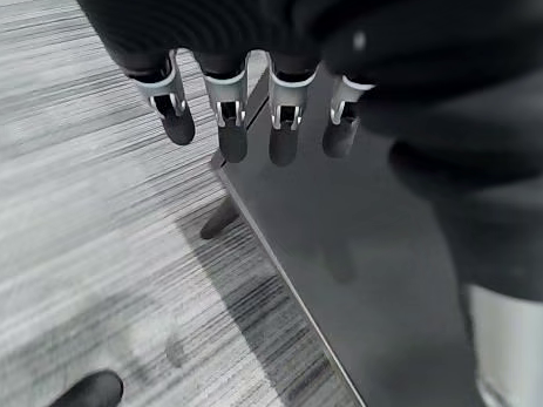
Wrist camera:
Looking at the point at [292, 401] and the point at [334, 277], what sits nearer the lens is the point at [334, 277].
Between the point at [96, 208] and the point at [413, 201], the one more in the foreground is the point at [413, 201].
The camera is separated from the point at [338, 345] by 40.2 cm.
